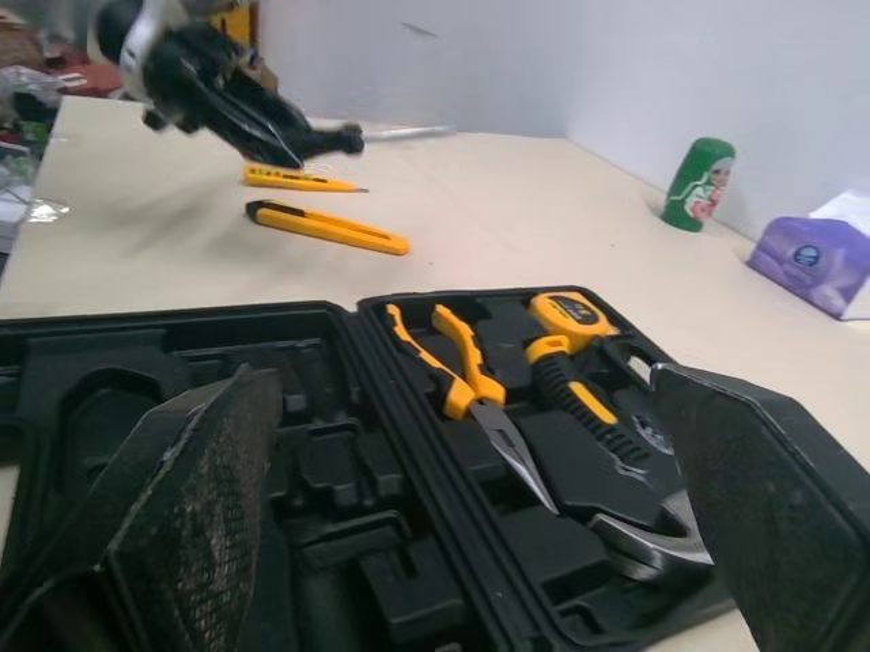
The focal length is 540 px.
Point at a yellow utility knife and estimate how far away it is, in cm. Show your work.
Pixel: (325, 227)
Edges: (245, 208), (409, 246)
Span in the image = √((409 - 245)² + (246 - 208)²) = 168 px
Real span ≈ 14.5 cm
Depth = focal length × real span / span in the image = 540 × 14.5 / 168 = 46.6 cm
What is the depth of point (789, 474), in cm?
6.3
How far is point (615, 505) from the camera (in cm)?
23.1
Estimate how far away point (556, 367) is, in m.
0.308
